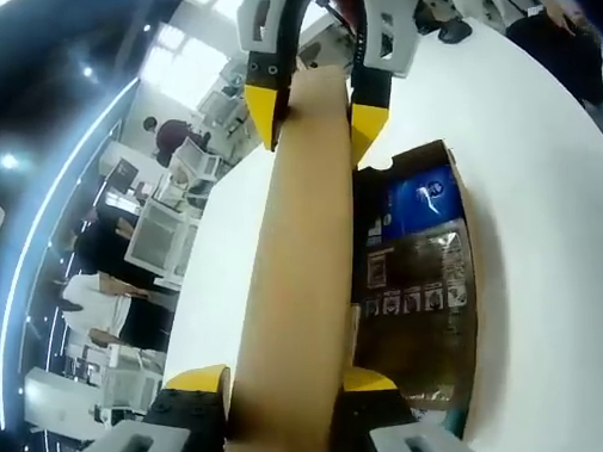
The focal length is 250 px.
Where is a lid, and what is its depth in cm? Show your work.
Pixel: (290, 279)
Opposite edges: (249, 293), (349, 312)
Span in the image = √((349 - 249)² + (312 - 293)²) = 102 px
Real span ≈ 4.0 cm
Distance = focal length × real span / span in the image = 250 × 4.0 / 102 = 9.8 cm
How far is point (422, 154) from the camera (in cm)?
21.1
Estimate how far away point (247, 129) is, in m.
3.82
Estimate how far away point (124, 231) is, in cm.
190.3
